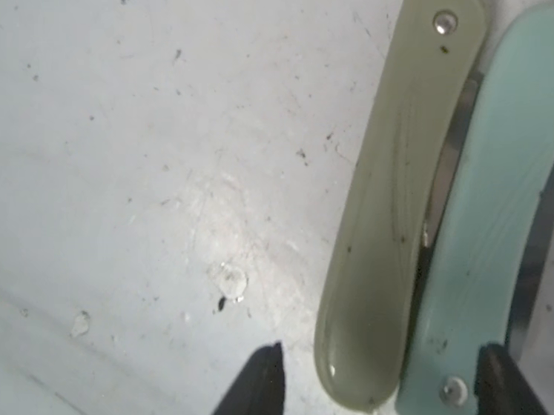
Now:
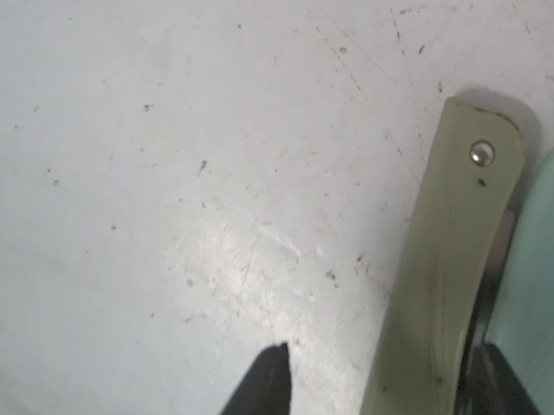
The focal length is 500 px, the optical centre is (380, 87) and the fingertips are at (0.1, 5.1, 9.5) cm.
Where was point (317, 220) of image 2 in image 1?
[288, 102]
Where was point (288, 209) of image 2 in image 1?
[260, 93]
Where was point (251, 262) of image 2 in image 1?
[224, 145]
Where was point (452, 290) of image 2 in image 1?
[415, 152]
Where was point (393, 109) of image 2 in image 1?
out of view
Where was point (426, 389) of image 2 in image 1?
[390, 249]
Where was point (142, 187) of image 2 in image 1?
[118, 78]
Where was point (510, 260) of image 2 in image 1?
[472, 125]
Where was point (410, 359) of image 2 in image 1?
[374, 221]
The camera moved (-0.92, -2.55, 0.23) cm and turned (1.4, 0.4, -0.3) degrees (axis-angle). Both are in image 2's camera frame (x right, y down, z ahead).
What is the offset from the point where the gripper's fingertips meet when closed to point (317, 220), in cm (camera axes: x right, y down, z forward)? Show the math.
Same point in image 1: (288, 102)
Lens distortion: small
Corrected for the turn = (288, 102) rotated by (-1.4, -0.4, 0.3) degrees = (284, 114)
Parallax in y = 114 - 220 = -106 px
Pixels from centre = 114 - 87 = 27 px
Depth = (focal length * move down - pixels from centre * move ahead) / parallax = (500 * (-2.55) - 27 * 0.23) / (-106) = (-1275 - 6.21) / (-106) = -1281.21 / (-106) = 12.1 cm
Right of the camera: about -1.5 cm
Down from the camera: about 3.0 cm
From the fingertips = (right, down, depth) - fingertips = (-1.5, 3.0, 12.1) - (0.1, 5.1, 9.5) = (-1.6, -2.1, 2.6) cm
Is that point where the fingertips would close? no
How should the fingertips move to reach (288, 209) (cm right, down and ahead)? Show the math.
Same point in image 1: (260, 93)
Lens distortion: small
Corrected for the turn = (260, 93) rotated by (-1.4, -0.4, 0.3) degrees = (256, 105)
Parallax in y = 105 - 209 = -104 px
Pixels from centre = 105 - 87 = 18 px
Depth = (focal length * move down - pixels from centre * move ahead) / parallax = (500 * (-2.55) - 18 * 0.23) / (-104) = (-1275 - 4.14) / (-104) = -1279.14 / (-104) = 12.3 cm
Right of the camera: about -2.3 cm
Down from the camera: about 2.8 cm
From the fingertips = (right, down, depth) - fingertips = (-2.3, 2.8, 12.3) - (0.1, 5.1, 9.5) = (-2.4, -2.3, 2.8) cm
Is that point where the fingertips would close? no
